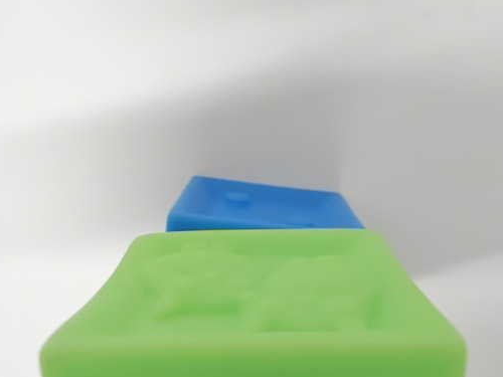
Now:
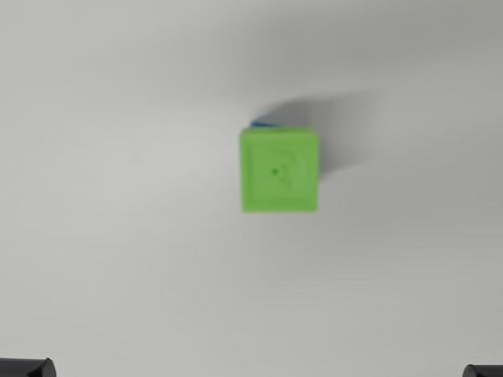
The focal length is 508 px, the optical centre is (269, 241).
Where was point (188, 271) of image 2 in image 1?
out of view
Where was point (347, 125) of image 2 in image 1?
[436, 182]
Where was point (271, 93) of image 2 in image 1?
[243, 106]
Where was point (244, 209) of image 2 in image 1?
out of view
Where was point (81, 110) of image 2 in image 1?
out of view
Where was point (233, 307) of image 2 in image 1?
out of view
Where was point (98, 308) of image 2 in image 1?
out of view
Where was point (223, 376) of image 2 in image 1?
out of view
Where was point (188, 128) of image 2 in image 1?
[39, 192]
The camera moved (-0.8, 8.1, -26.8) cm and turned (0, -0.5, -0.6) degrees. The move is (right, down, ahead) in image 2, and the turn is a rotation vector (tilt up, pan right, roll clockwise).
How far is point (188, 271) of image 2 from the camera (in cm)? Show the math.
Match in image 1: out of view, so can't triangulate
Estimated depth ≈ 48.9 cm
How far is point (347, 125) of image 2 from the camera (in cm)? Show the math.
Match in image 1: (436, 182)
Lens distortion: small
Corrected for the turn = (436, 182) rotated by (0, 0.5, 0.6) degrees = (442, 184)
Parallax in x = 442 − 347 = 95 px
Pixels from centre = 442 − 269 = 173 px
Depth = (focal length × move right − pixels from centre × move ahead) ÷ parallax = (508 × (-0.8) − 173 × (-26.8)) ÷ 95 = (-406.4 − (-4636.4)) ÷ 95 = 4230 ÷ 95 = 44.5 cm
